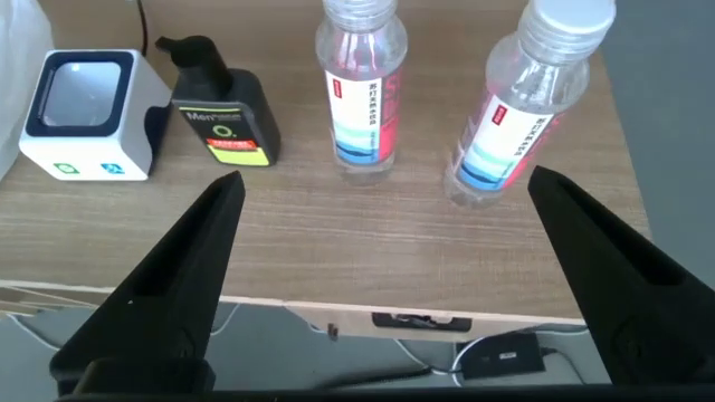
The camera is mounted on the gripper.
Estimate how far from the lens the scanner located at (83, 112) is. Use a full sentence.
As far as I can tell, the scanner located at (83, 112) is 0.333 meters from the camera.

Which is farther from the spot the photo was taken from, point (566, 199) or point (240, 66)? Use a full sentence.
In this photo, of point (566, 199) and point (240, 66), the more distant one is point (240, 66).

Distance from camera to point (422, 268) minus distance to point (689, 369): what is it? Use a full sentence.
The camera's distance to point (422, 268) is greater than its distance to point (689, 369) by 0.266 meters.

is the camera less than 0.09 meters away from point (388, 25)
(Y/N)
N

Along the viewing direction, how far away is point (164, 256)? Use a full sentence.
In camera coordinates, point (164, 256) has a depth of 0.082 meters.

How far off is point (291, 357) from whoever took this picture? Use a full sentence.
The camera depth at point (291, 357) is 0.952 meters.

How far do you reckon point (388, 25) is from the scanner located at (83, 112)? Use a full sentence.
A string stretched from point (388, 25) to the scanner located at (83, 112) would measure 0.299 meters.

